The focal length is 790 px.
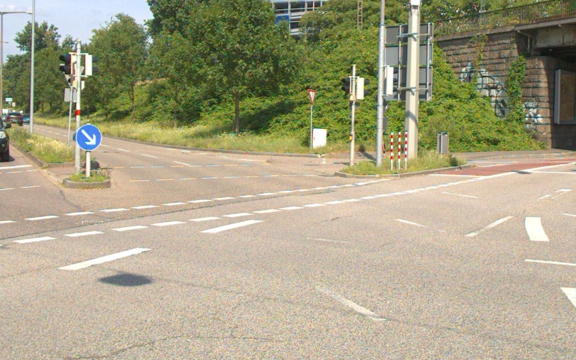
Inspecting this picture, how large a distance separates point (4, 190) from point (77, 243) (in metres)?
7.69

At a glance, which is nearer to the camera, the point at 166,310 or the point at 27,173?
the point at 166,310

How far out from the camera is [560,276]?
808 centimetres

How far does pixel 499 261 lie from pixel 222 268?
3.15 m

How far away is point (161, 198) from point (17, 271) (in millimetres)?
7287

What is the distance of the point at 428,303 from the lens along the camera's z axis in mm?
6830

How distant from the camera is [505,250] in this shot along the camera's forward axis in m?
9.64

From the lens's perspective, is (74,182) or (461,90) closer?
(74,182)

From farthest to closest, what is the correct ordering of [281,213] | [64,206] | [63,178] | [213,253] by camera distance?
[63,178]
[64,206]
[281,213]
[213,253]

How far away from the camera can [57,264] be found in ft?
29.0

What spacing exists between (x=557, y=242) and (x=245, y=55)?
112 feet

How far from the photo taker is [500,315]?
253 inches

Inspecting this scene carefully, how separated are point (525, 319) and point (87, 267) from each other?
473 cm

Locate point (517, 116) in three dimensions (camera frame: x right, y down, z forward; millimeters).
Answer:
(12467, -3274, 42263)

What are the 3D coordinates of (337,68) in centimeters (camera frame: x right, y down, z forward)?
(315, -678, 4976)

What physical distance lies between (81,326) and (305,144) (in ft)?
110

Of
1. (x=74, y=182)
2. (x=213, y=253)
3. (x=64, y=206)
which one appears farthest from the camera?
(x=74, y=182)

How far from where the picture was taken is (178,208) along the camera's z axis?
14085 millimetres

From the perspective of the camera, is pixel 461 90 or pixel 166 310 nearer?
pixel 166 310

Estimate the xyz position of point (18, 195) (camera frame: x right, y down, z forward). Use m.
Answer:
(-5.50, 0.30, 16.25)

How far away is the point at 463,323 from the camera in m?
6.25

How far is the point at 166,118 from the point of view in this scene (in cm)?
6873

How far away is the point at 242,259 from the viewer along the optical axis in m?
9.09
